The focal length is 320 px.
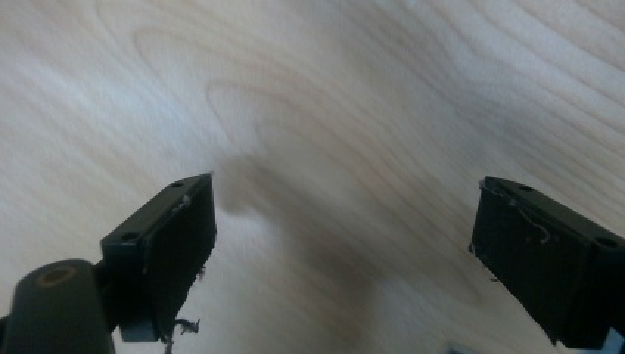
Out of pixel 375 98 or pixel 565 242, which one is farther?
pixel 375 98

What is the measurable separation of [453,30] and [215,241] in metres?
0.109

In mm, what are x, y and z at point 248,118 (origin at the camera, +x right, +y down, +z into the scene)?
(-22, -20, 110)

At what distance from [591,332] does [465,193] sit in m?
0.056

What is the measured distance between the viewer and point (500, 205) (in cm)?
8.1

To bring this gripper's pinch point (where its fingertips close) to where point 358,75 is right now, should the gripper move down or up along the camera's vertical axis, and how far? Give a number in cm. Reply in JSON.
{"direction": "up", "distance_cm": 4.0}

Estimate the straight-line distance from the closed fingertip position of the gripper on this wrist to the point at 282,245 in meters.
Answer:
0.028

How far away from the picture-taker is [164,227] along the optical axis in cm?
6.7

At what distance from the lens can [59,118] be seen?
112 millimetres

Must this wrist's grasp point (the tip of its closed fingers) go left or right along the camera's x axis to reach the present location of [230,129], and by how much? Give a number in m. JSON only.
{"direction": "left", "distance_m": 0.037}

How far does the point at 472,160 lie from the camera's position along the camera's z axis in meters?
0.111

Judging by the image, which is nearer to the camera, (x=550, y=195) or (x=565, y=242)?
(x=565, y=242)

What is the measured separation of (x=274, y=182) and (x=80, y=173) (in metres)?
0.071

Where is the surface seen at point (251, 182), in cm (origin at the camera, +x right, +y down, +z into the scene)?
(-2.1, 0.2, 11.4)

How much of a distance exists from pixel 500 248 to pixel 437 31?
0.231ft

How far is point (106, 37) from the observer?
0.107 meters

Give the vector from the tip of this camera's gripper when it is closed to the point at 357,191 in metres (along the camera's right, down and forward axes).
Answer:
(0.007, -0.001, 0.001)

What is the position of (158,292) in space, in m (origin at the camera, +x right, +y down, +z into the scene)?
(-0.031, 0.024, 0.065)

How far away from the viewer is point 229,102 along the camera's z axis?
10.9 centimetres

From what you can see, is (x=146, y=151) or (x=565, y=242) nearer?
(x=565, y=242)

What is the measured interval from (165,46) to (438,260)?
4.78 inches

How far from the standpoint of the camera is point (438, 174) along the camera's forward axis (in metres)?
0.112

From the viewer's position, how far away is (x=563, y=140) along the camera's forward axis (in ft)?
0.360

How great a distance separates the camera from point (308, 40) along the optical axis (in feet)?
0.347

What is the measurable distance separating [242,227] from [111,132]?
0.187 ft
